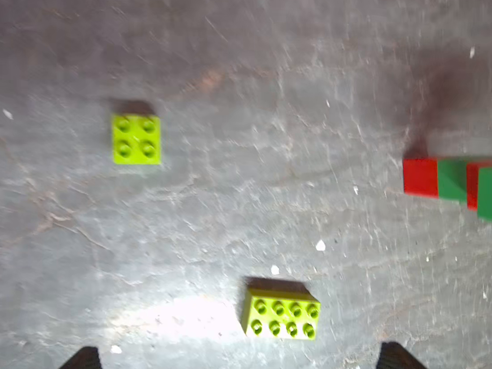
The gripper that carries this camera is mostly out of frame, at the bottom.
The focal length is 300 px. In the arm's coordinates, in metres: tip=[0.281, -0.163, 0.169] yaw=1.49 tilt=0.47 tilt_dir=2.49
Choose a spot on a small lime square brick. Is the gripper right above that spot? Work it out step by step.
Small lime square brick: at (135, 140)
Going straight down, the gripper lands at: (188, 239)
Offset right in the image ≈ -0.038 m
Offset up in the image ≈ 0.073 m
Image right, in the arm's axes = (cos(yaw), sin(yaw)) = (cos(1.49), sin(1.49)) = (0.081, 0.997)
Image up, in the arm's axes = (-sin(yaw), cos(yaw)) = (-0.997, 0.081)
Move = offset right × image right + offset up × image up = -0.038 × (0.081, 0.997) + 0.073 × (-0.997, 0.081) = (-0.076, -0.032) m
Target = tip + move = (0.281, -0.163) + (-0.076, -0.032) = (0.205, -0.195) m
Distance to move = √((-0.076)² + (-0.032)²) = 0.082 m
Lined up (within 0.02 m)? 0.082 ≥ 0.02, so no
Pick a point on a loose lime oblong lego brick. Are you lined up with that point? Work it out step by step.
Loose lime oblong lego brick: at (280, 312)
Going straight down, the gripper lands at: (188, 239)
Offset right in the image ≈ 0.073 m
Offset up in the image ≈ -0.058 m
Image right, in the arm's axes = (cos(yaw), sin(yaw)) = (cos(1.49), sin(1.49)) = (0.081, 0.997)
Image up, in the arm's axes = (-sin(yaw), cos(yaw)) = (-0.997, 0.081)
Move = offset right × image right + offset up × image up = 0.073 × (0.081, 0.997) + (-0.058) × (-0.997, 0.081) = (0.064, 0.068) m
Target = tip + move = (0.281, -0.163) + (0.064, 0.068) = (0.345, -0.095) m
Distance to move = √(0.064² + 0.068²) = 0.093 m
Lined up (within 0.02 m)? 0.093 ≥ 0.02, so no
